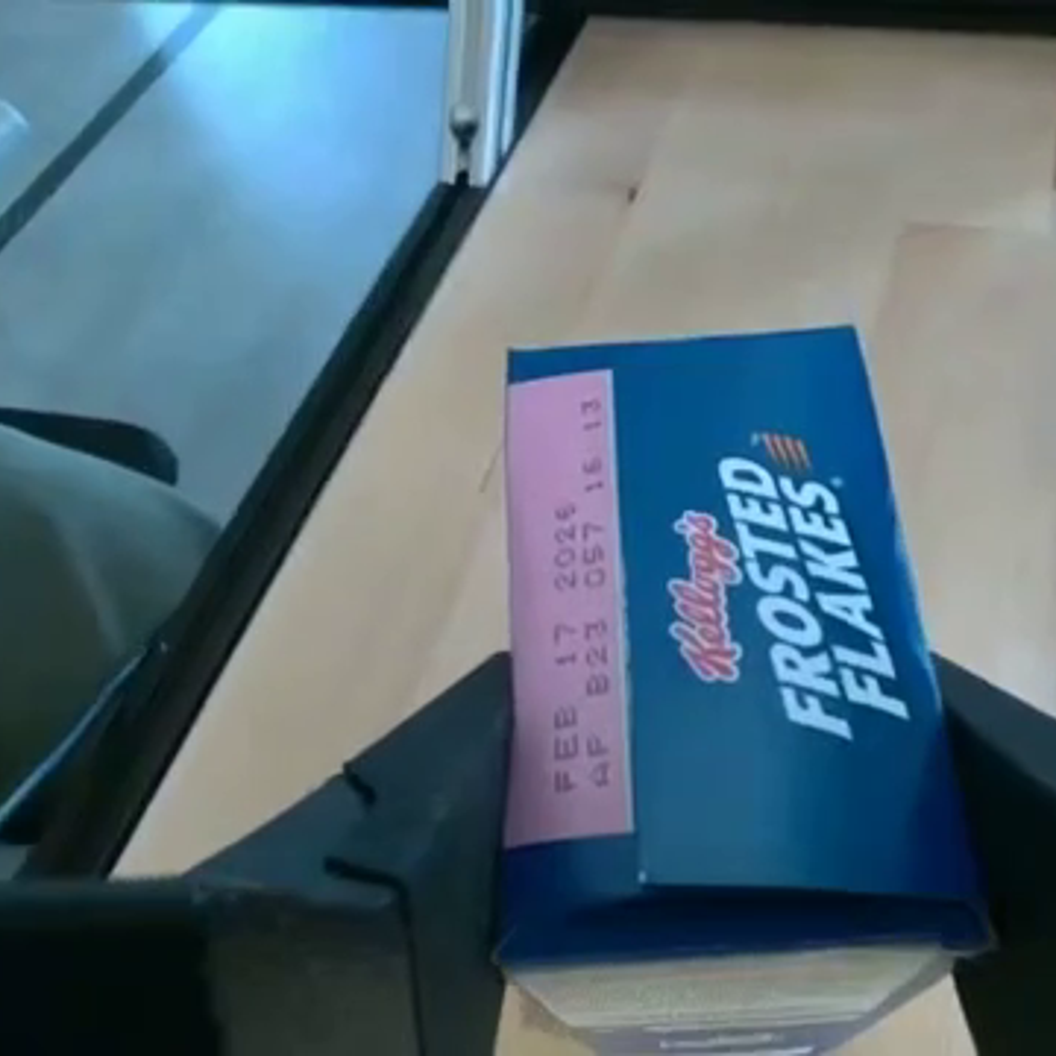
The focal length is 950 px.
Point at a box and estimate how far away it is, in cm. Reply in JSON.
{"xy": [740, 878], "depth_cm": 7.8}
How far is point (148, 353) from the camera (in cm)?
124.4
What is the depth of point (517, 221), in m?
0.322
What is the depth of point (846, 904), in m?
0.079
